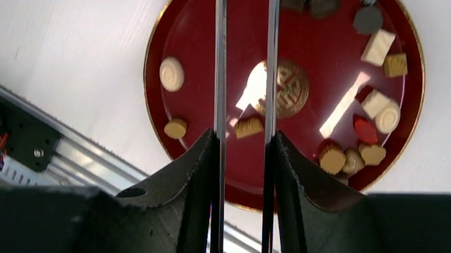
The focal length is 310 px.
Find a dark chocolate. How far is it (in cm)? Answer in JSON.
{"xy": [368, 20], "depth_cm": 30.6}
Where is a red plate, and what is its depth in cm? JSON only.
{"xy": [325, 74], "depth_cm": 33.9}
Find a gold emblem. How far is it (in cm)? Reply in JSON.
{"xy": [292, 89], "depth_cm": 34.8}
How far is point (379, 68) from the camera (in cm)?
33.0
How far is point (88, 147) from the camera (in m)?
0.41
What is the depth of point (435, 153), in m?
0.35
